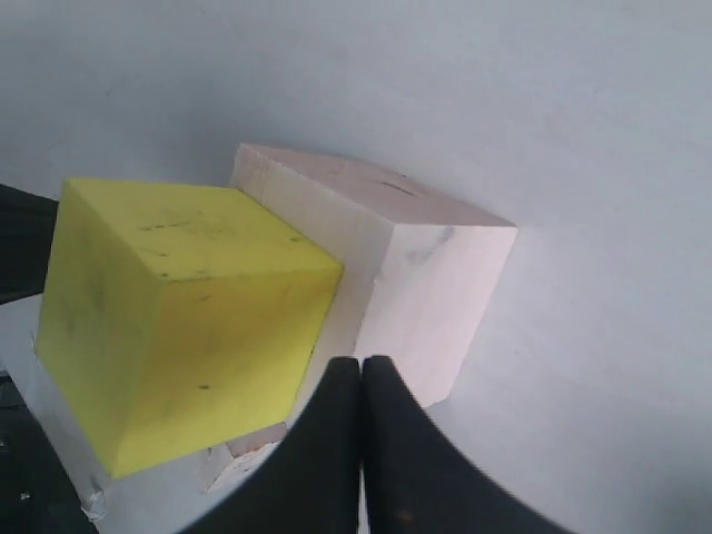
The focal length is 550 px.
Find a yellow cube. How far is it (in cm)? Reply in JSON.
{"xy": [186, 303], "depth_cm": 12.8}
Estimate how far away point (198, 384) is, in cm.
14.3
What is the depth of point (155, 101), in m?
0.39
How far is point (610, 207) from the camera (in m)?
0.19
